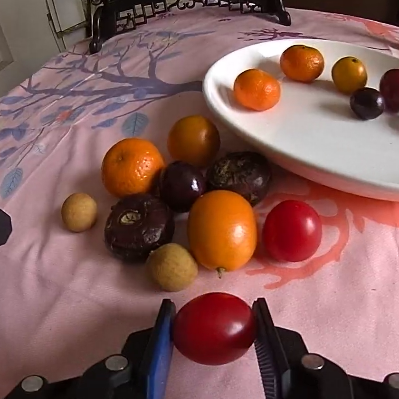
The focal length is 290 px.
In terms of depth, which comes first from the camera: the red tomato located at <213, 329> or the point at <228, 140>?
Should be the red tomato located at <213, 329>.

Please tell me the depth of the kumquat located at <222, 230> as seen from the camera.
The kumquat located at <222, 230> sits about 132 mm away.

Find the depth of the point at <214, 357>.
I'd estimate 95 mm.

